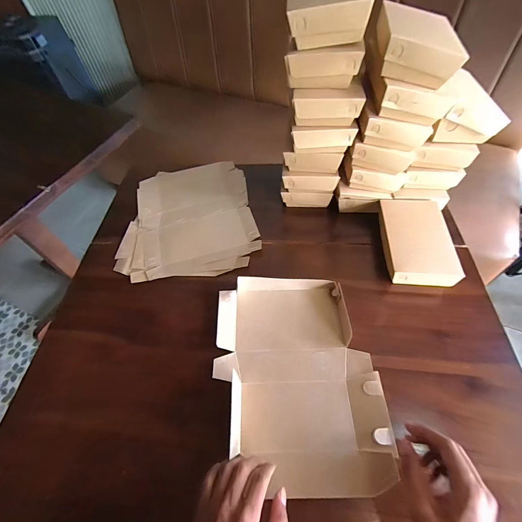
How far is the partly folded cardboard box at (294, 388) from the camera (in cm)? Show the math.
Endpoints: (305, 278), (305, 499)
Actual size ≈ 34.1 cm
Apparent size = 499 - 278 = 221 px
Focal length ≈ 290 px
Distance from the camera = focal length * actual size / apparent size = 290 * 34.1 / 221 = 44.7 cm
